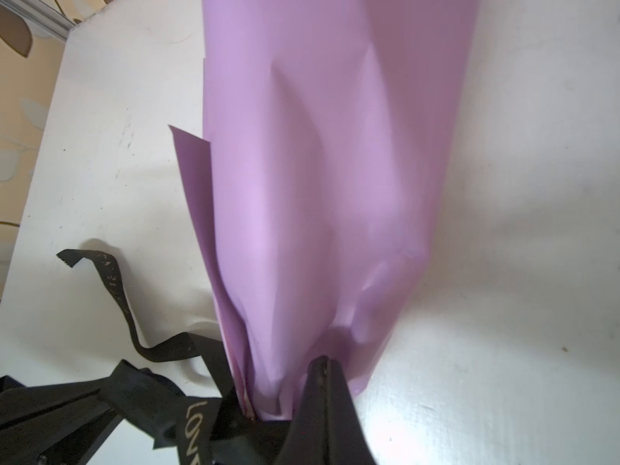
Q: Along the viewing direction, how far away is the point at x=513, y=286? I need it in millimetres. Leave out the unit.
A: 139
Q: How far away does the point at x=153, y=37 sit from the point where this was shot? I need it in millimetres. Leave out the unit.
A: 388
Q: Which of these two is further from the camera: the point at x=546, y=21, the point at x=198, y=291?
A: point at x=198, y=291
Q: What's the z-distance of the point at x=494, y=36 from the camera? I need it in millimetres. Leave out the unit.
A: 162
Q: From the camera, how far is the point at x=55, y=192? I need it in millimetres. Leave out the unit.
A: 461
